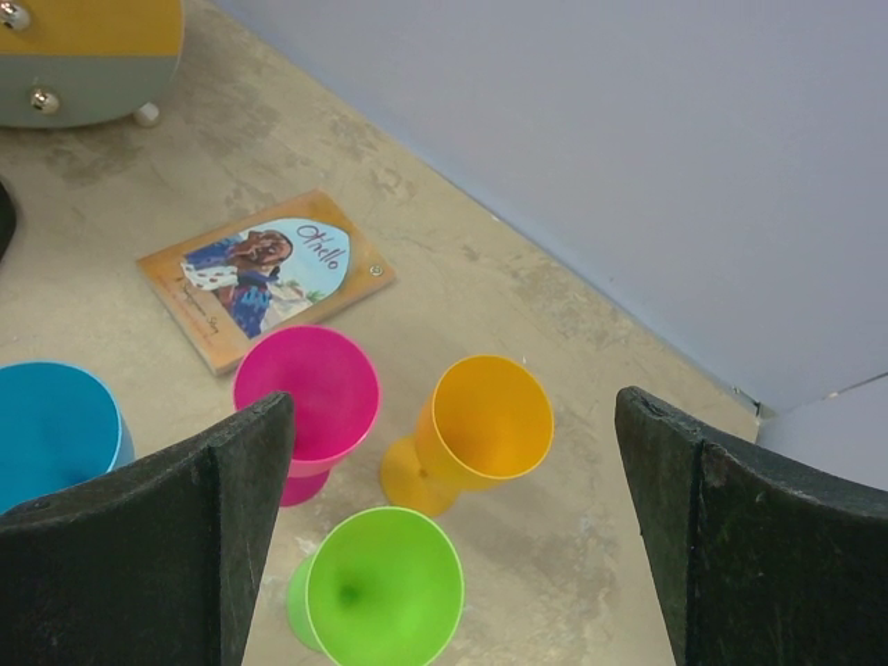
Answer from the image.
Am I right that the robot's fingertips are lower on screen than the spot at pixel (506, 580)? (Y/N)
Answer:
N
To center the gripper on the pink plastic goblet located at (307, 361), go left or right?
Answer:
Left
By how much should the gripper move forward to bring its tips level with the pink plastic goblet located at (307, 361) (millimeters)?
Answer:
~128 millimeters
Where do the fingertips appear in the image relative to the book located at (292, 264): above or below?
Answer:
Below
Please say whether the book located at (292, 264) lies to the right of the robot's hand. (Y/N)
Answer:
N
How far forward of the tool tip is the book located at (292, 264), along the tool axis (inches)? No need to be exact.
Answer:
~12 inches
